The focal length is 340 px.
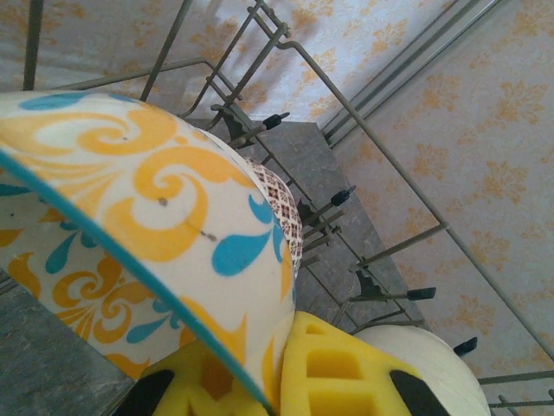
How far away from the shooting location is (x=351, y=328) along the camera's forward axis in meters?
0.367

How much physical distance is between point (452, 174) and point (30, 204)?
0.476 meters

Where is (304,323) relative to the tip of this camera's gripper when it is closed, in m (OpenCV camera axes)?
(0.006, -0.006, -0.009)

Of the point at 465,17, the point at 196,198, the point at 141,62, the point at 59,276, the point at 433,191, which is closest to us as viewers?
the point at 196,198

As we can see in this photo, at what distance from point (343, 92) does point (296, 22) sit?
0.597 ft

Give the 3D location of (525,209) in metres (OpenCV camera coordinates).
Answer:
(0.300, 0.005, 0.410)

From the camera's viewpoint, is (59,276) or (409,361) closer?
(59,276)

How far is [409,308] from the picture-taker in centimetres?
44.3

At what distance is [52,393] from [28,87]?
174 millimetres

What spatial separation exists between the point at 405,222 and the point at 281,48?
1.187ft

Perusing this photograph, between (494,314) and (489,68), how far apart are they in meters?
0.318

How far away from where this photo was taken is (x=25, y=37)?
227 millimetres

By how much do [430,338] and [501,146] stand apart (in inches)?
11.82

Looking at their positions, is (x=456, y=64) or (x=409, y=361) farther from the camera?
(x=456, y=64)

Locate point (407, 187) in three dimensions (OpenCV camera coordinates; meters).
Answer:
(0.192, -0.026, 0.511)

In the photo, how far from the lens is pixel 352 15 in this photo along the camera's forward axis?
0.352 m

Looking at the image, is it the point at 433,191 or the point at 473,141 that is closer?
the point at 473,141

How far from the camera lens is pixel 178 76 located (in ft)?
1.046

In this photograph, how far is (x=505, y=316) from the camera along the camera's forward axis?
44.2cm

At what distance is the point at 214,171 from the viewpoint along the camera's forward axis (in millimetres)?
68

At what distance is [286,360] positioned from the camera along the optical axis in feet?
0.219

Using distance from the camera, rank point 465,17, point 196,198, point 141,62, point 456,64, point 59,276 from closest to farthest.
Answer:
point 196,198
point 59,276
point 141,62
point 465,17
point 456,64

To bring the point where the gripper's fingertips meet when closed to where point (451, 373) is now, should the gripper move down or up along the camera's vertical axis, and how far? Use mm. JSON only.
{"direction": "down", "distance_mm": 69}

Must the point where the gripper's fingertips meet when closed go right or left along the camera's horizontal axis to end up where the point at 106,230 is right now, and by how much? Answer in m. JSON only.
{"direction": "left", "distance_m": 0.024}

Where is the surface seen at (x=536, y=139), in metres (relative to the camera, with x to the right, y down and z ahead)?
(0.300, -0.077, 0.393)

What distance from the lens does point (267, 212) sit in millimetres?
76

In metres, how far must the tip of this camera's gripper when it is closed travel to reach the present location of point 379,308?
0.349
